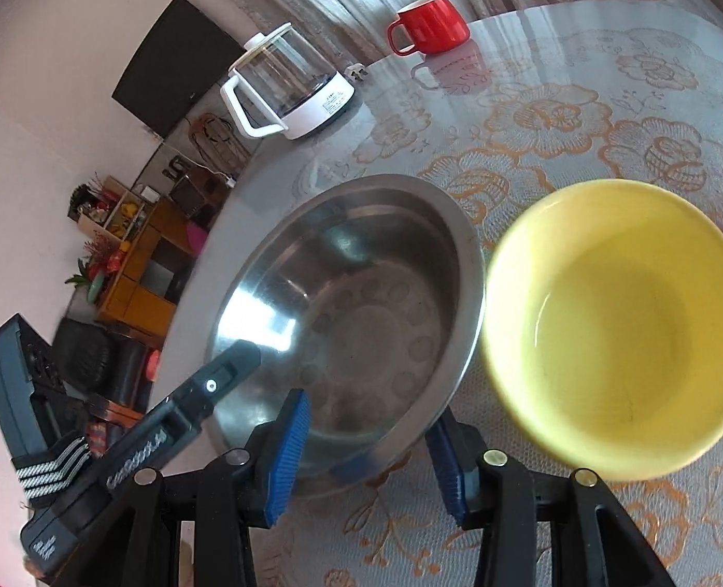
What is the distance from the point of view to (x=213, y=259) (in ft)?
1.36

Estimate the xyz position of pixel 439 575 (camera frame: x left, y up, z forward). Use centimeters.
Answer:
(-3.4, -12.3, 9.6)

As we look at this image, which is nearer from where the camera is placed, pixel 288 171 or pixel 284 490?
pixel 284 490

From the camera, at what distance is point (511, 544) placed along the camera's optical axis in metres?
0.04

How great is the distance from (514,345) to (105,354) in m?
2.87

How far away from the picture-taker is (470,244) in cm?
11.6

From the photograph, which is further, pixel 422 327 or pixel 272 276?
pixel 272 276

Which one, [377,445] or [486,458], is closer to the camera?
[486,458]

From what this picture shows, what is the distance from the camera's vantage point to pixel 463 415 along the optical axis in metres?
0.13

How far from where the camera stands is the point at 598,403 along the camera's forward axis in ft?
0.32

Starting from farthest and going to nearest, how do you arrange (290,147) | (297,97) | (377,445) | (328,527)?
(290,147), (297,97), (328,527), (377,445)

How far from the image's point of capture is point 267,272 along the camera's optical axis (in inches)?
7.88

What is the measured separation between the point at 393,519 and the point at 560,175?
0.22 meters

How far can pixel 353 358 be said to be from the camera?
176 mm

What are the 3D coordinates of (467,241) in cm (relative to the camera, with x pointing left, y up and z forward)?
(-4.1, 2.1, 11.8)

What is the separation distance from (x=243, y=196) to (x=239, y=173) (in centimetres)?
186.0

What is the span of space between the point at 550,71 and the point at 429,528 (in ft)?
1.26

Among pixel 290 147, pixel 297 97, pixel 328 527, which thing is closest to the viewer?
pixel 328 527

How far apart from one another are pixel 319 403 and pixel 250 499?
0.11 metres

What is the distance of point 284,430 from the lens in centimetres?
9.2

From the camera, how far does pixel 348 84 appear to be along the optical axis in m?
0.41

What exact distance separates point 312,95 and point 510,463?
0.47 meters

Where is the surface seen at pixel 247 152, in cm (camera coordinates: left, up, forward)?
(77.0, 97.0, 193.0)
